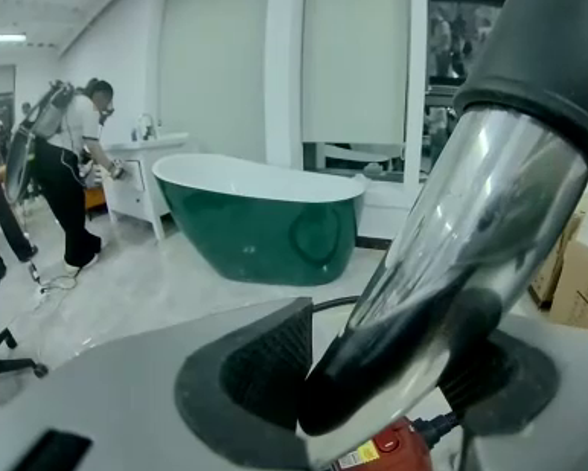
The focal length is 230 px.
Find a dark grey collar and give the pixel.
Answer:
[565, 29]

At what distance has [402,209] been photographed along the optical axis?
1.37m

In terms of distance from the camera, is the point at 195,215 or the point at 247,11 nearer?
the point at 195,215

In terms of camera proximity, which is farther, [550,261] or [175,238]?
[175,238]

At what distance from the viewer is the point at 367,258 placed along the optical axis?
4.847 feet

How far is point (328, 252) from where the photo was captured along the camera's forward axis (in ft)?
4.02

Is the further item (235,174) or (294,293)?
(235,174)

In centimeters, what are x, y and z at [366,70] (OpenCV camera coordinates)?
(42.3, -109.7, 123.6)

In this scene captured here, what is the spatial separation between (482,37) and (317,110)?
132.5cm

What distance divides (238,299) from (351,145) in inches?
63.39

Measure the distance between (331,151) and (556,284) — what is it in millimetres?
2044

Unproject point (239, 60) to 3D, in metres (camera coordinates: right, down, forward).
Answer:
(-0.538, -1.378, 1.614)

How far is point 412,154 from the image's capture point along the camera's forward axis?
47.04 inches

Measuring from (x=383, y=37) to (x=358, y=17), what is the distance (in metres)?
0.24

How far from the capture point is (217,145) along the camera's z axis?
2.03m

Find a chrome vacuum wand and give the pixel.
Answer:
(489, 212)

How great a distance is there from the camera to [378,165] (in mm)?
1940

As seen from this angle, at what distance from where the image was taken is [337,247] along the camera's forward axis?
48.58 inches

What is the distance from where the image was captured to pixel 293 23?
1218mm
